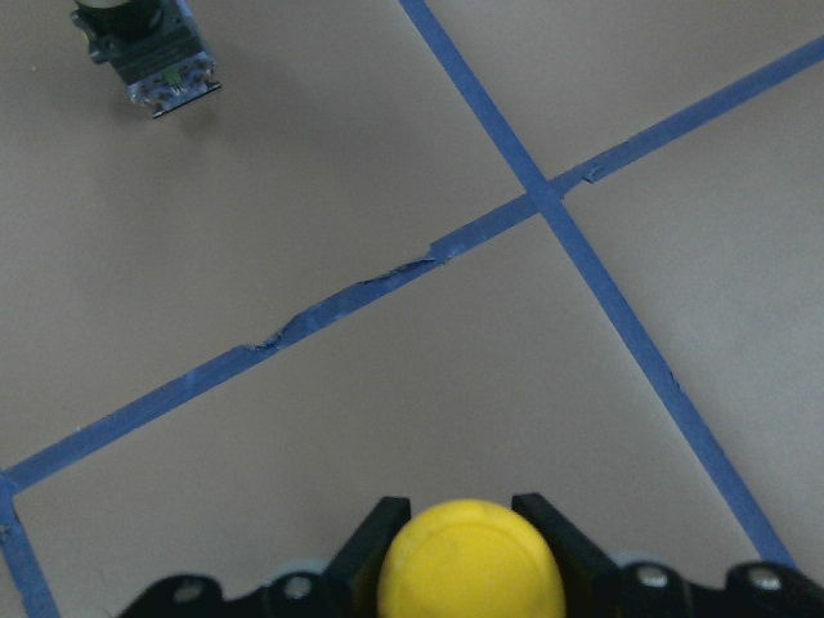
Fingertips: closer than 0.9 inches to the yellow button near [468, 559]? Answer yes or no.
No.
